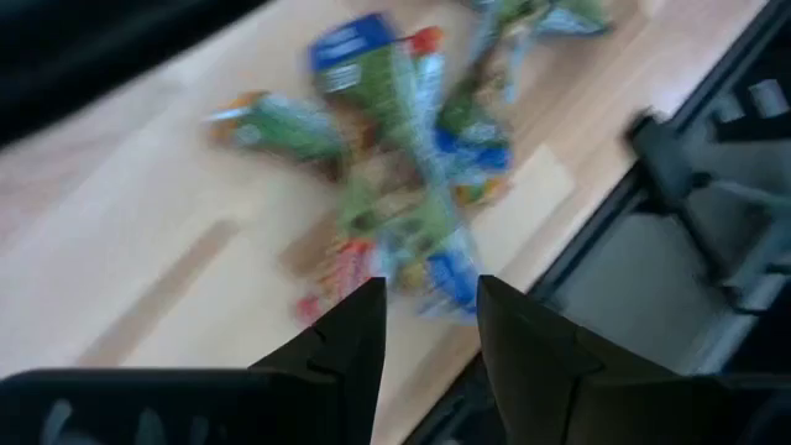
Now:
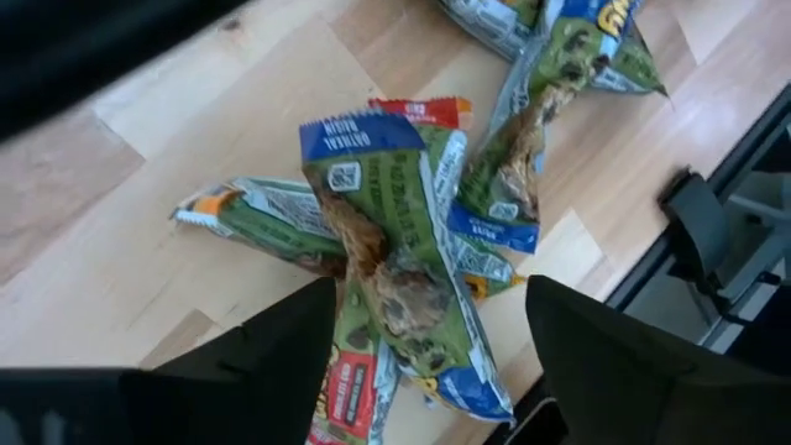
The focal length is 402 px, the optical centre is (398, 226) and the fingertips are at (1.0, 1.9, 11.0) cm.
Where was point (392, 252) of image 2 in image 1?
[383, 137]
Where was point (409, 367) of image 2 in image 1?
[403, 249]
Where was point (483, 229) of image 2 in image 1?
[465, 149]
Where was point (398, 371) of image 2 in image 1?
[395, 259]
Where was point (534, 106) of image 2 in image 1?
[499, 38]
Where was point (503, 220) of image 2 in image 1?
[483, 140]
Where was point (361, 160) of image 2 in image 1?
[354, 58]
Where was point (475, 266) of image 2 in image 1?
[457, 175]
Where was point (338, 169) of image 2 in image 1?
[340, 72]
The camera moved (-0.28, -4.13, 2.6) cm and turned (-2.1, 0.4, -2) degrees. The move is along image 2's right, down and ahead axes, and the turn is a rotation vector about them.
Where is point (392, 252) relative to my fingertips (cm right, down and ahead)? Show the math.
In image 1: (383, 137)
Lens distortion: small
With the camera's turn undone = (383, 137) rotated by (2.1, -0.4, 2) degrees = (383, 121)
Disparity in y = 121 − 252 = -131 px
Pixels from centre = 121 − 226 = -105 px
Depth = (focal length × move down − pixels from centre × move ahead) / disparity = (402 × (-4.13) − (-105) × 2.6) / (-131) = (-1660.26 − (-273)) / (-131) = -1387.26 / (-131) = 10.6 cm
Right of the camera = (x − centre x) × depth / focal length = (392 − 398) × 10.6 / 402 = -0.2 cm
Down from the camera = (y − centre y) × depth / focal length = (252 − 226) × 10.6 / 402 = 0.7 cm
From the fingertips = (right, down, depth) − fingertips = (-0.2, 0.7, 10.6) − (1.0, 1.9, 11.0) = (-1.2, -1.2, -0.4) cm
Would the fingertips close on that exact spot? maybe
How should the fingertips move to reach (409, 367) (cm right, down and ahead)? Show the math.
In image 1: (403, 249)
Lens distortion: small
With the camera's turn undone = (403, 249) rotated by (2.1, -0.4, 2) degrees = (400, 234)
Disparity in y = 234 − 367 = -133 px
Pixels from centre = 234 − 226 = 8 px
Depth = (focal length × move down − pixels from centre × move ahead) / disparity = (402 × (-4.13) − 8 × 2.6) / (-133) = (-1660.26 − 20.8) / (-133) = -1681.06 / (-133) = 12.6 cm
Right of the camera = (x − centre x) × depth / focal length = (409 − 398) × 12.6 / 402 = 0.3 cm
Down from the camera = (y − centre y) × depth / focal length = (367 − 226) × 12.6 / 402 = 4.4 cm
From the fingertips = (right, down, depth) − fingertips = (0.3, 4.4, 12.6) − (1.0, 1.9, 11.0) = (-0.7, 2.5, 1.6) cm
Would the fingertips close on that exact spot? no
